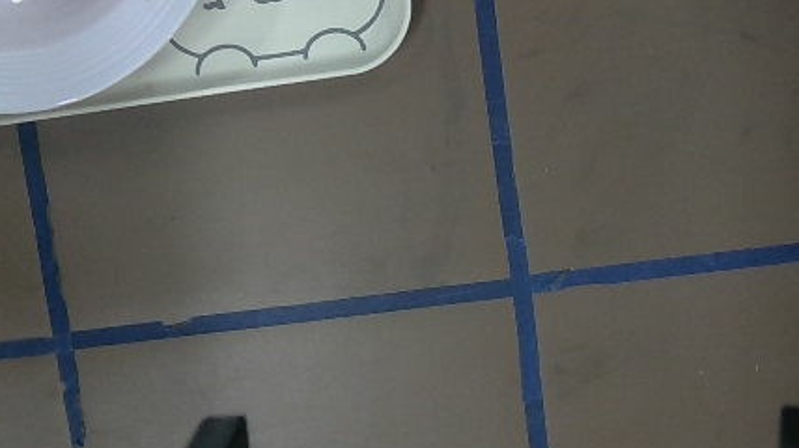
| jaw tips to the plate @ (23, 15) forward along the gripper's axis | 29.0 centimetres |
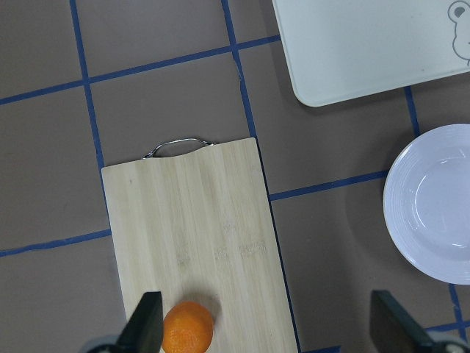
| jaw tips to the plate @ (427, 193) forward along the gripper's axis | 34.0 centimetres |
